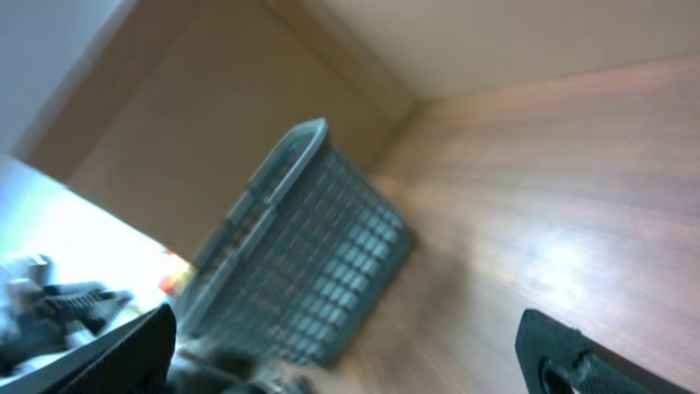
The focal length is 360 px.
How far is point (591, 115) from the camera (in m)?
0.53
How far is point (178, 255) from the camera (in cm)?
95.4
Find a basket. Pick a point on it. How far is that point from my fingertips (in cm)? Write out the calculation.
Where the fingertips would meet: at (345, 326), depth: about 9.5 cm
Basket: at (298, 262), depth: about 58.4 cm
Forward = object depth - fingertip depth = 58.4 - 9.5 = 48.9 cm
Right of the fingertips: about -8.0 cm
Down from the fingertips: about 7.4 cm
Distance = sqrt(forward^2 + right^2 + down^2) = sqrt(48.9^2 + (-8.0)^2 + 7.4^2) = 50.1 cm
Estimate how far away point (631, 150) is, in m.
0.45
